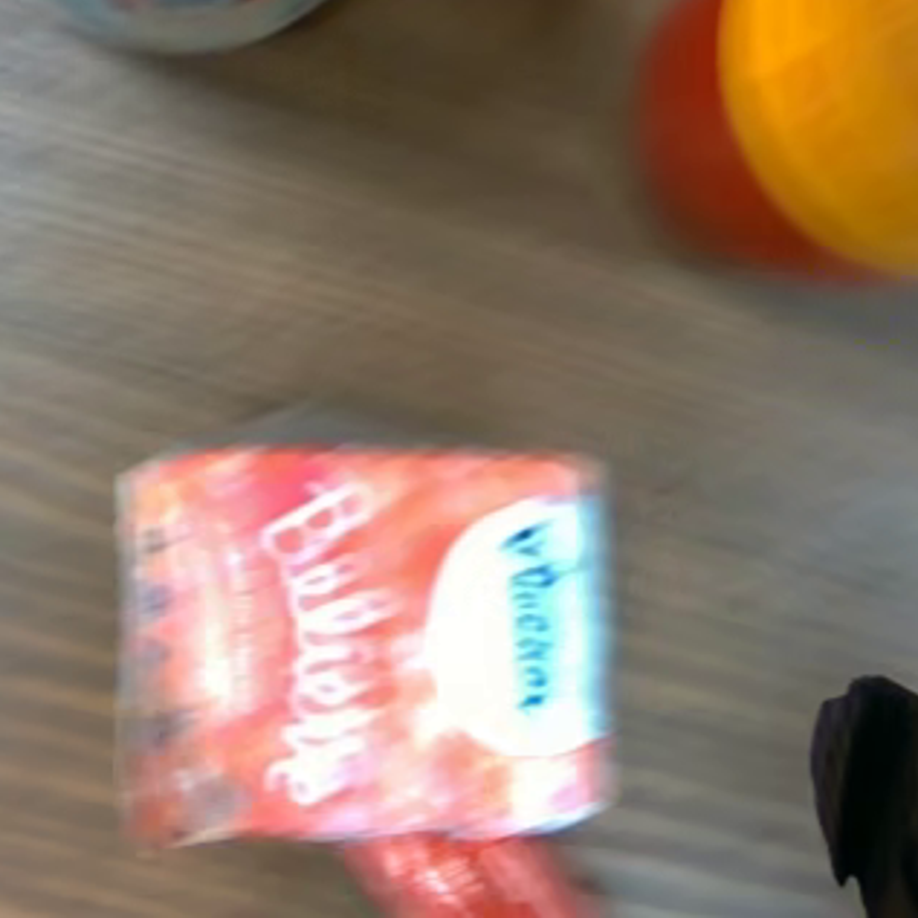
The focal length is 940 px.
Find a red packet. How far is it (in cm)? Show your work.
Pixel: (369, 580)
Opposite edges: (360, 451), (367, 839)
Apparent size = sqrt((367 - 360)^2 + (839 - 451)^2) = 388 px
Real size ≈ 5.6 cm
Distance = focal length * real size / apparent size = 940 * 5.6 / 388 = 13.6 cm
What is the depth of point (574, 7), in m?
0.168
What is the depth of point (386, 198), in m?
0.166
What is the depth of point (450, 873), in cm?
16.4
